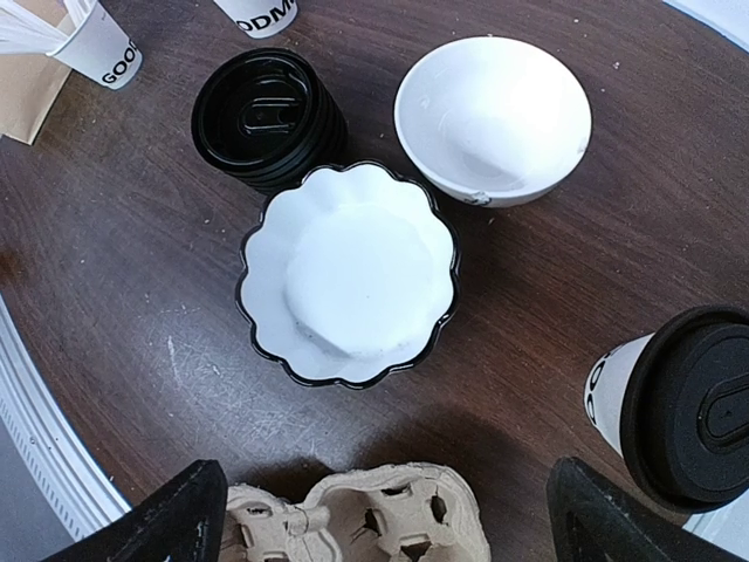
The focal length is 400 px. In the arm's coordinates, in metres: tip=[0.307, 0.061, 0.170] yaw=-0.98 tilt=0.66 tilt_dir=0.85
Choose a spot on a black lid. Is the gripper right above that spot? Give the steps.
Black lid: at (685, 410)
Going straight down, the gripper lands at: (434, 415)
Offset right in the image ≈ 0.106 m
Offset up in the image ≈ 0.009 m
Image right, in the arm's axes = (cos(yaw), sin(yaw)) = (cos(-0.98), sin(-0.98)) = (0.557, -0.830)
Image up, in the arm's axes = (-sin(yaw), cos(yaw)) = (0.830, 0.557)
Move = offset right * image right + offset up * image up = 0.106 * (0.557, -0.830) + 0.009 * (0.830, 0.557) = (0.067, -0.083) m
Goal = tip + move = (0.307, 0.061) + (0.067, -0.083) = (0.374, -0.022) m
Length of the move = sqrt(0.067^2 + (-0.083)^2) = 0.107 m
Lined up (within 0.02 m)? 0.107 >= 0.02, so no
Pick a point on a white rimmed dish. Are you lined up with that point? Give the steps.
White rimmed dish: at (346, 289)
Going straight down, the gripper lands at: (434, 415)
Offset right in the image ≈ -0.056 m
Offset up in the image ≈ 0.084 m
Image right, in the arm's axes = (cos(yaw), sin(yaw)) = (cos(-0.98), sin(-0.98)) = (0.557, -0.830)
Image up, in the arm's axes = (-sin(yaw), cos(yaw)) = (0.830, 0.557)
Move = offset right * image right + offset up * image up = -0.056 * (0.557, -0.830) + 0.084 * (0.830, 0.557) = (0.039, 0.093) m
Goal = tip + move = (0.307, 0.061) + (0.039, 0.093) = (0.346, 0.154) m
Length of the move = sqrt(0.039^2 + 0.093^2) = 0.101 m
Lined up (within 0.02 m)? 0.101 >= 0.02, so no
